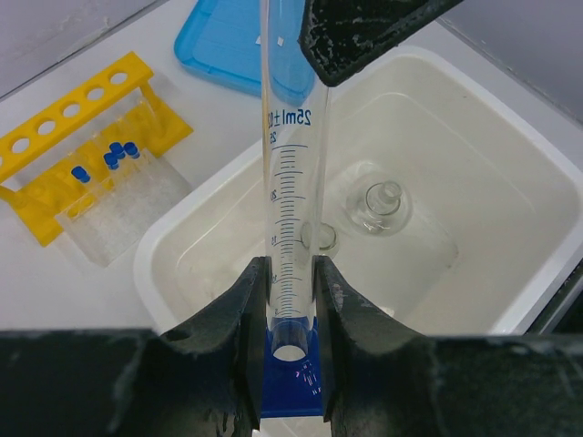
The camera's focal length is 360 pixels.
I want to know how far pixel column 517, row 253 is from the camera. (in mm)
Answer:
329 mm
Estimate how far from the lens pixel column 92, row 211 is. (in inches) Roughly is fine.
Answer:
17 in
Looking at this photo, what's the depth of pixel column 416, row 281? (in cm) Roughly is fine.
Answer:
43 cm
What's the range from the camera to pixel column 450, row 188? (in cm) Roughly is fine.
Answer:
41 cm
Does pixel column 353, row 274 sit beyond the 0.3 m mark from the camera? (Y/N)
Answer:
Y
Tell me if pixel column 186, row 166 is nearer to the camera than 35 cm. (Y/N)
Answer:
N
